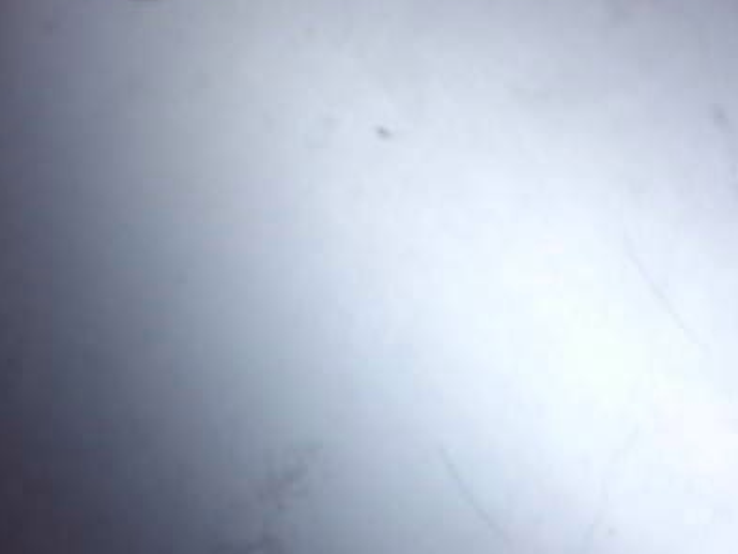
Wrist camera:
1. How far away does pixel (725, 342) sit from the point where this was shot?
approximately 4.7 inches
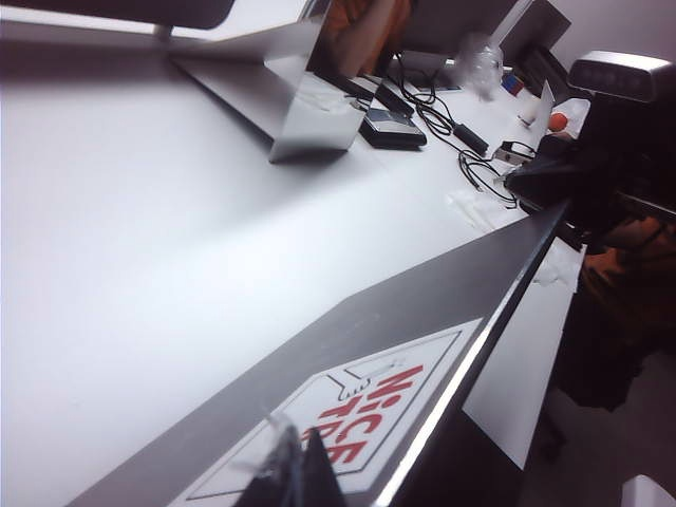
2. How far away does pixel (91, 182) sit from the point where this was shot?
approximately 16.9 inches
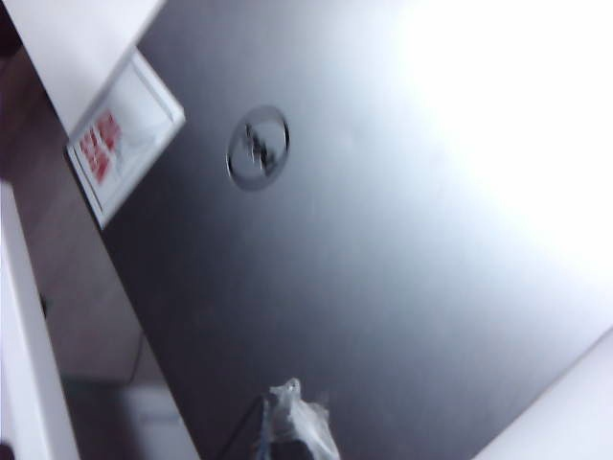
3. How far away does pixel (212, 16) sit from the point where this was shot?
approximately 11.7 inches
